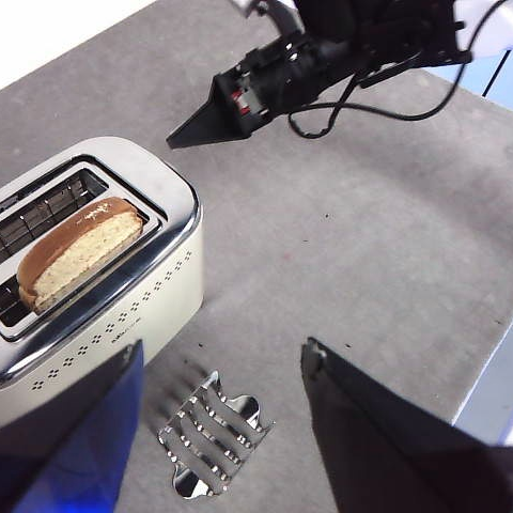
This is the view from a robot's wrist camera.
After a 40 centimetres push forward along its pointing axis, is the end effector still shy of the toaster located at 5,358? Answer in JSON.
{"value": false}
